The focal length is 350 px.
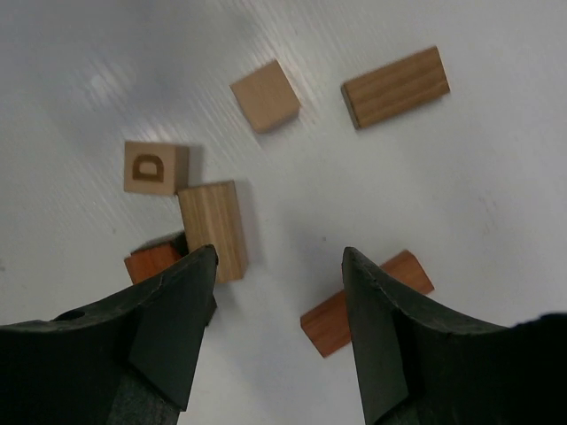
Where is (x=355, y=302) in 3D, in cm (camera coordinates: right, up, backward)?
(2.2, -3.1, -11.6)

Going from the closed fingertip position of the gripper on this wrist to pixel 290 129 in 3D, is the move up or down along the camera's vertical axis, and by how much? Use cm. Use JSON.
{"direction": "up", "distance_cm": 7.1}

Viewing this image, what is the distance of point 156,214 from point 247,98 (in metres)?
0.101

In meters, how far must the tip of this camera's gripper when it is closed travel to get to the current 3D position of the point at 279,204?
0.088

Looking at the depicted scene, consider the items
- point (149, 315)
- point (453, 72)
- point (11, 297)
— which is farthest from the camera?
point (11, 297)

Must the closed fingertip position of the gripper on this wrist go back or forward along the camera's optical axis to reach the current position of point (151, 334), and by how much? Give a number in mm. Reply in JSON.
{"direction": "back", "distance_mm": 66}

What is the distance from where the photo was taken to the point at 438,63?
20.7cm

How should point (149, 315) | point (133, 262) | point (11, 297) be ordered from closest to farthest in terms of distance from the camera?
point (149, 315), point (133, 262), point (11, 297)

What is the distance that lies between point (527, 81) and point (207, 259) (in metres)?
0.230

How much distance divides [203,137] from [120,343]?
0.577 feet

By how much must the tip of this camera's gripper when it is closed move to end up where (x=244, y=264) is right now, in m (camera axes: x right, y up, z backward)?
(-0.024, -0.016, -0.072)

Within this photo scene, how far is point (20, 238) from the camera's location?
0.771 ft

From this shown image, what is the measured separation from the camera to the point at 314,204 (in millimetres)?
234

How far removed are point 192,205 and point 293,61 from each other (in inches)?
4.33

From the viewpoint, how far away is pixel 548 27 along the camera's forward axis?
0.218 meters

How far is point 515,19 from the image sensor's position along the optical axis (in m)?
0.217

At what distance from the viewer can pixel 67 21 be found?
0.700 ft

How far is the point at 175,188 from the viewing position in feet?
0.672

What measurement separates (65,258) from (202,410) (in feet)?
0.486

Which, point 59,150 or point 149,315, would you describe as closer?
point 149,315

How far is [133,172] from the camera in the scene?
20.0 cm

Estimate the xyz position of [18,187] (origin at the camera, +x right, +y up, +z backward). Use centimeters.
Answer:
(-18.2, 1.6, -22.9)

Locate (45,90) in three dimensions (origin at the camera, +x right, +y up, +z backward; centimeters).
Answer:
(-15.7, 7.7, -22.0)

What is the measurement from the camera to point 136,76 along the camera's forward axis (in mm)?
219

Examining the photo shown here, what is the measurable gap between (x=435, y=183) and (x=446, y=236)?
3.8 centimetres

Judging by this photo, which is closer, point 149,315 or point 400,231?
point 149,315

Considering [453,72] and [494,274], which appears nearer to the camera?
[453,72]
